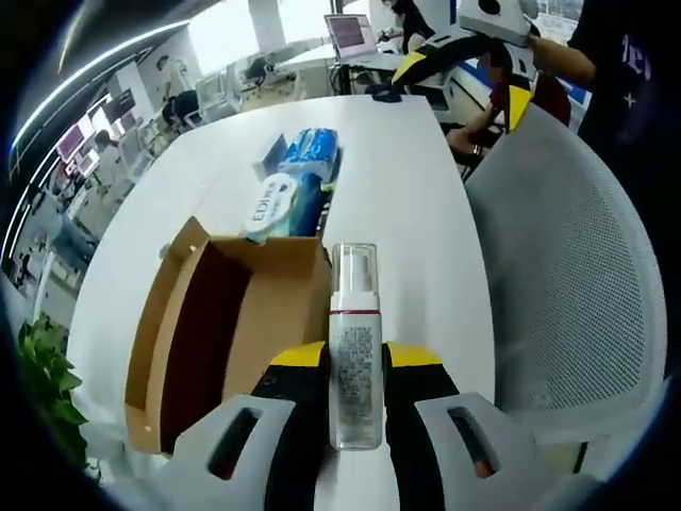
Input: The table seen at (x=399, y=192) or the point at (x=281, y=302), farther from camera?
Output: The table seen at (x=399, y=192) is deeper.
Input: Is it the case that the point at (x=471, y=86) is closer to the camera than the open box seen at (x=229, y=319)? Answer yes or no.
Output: No.
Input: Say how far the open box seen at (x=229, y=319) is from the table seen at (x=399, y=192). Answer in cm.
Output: Roughly 33.9 cm.
